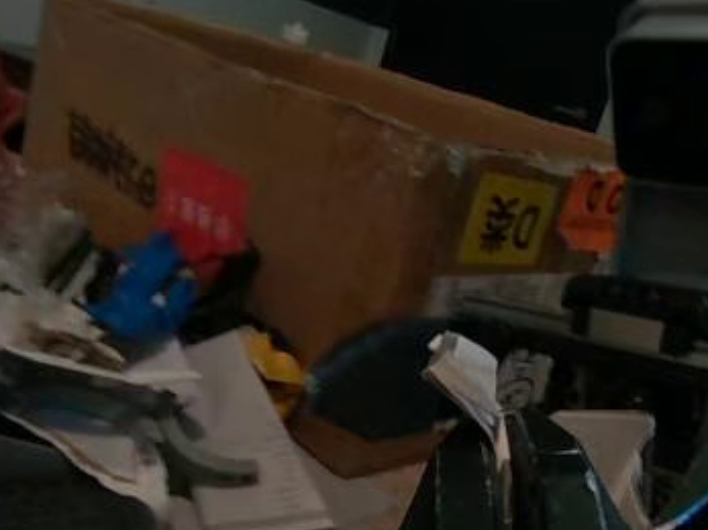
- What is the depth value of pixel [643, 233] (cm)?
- About 22.6 cm.
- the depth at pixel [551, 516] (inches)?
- About 3.0 in.
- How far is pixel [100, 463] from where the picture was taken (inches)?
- About 12.6 in.
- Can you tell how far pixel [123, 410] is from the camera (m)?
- About 0.347 m.
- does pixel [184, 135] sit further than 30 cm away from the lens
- Yep.
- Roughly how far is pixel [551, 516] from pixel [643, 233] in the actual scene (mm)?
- About 165 mm.
